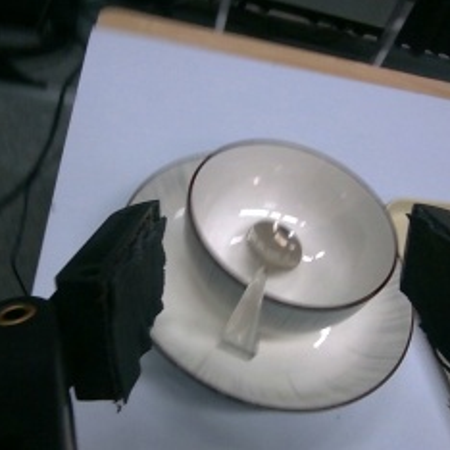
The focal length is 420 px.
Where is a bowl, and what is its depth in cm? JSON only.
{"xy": [264, 179], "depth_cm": 25.4}
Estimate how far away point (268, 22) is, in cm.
214.0
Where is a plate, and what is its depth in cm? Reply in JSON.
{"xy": [316, 368], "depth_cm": 22.3}
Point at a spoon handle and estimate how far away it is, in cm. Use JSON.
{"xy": [250, 302], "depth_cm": 18.4}
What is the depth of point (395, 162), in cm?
41.3
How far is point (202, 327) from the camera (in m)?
0.212
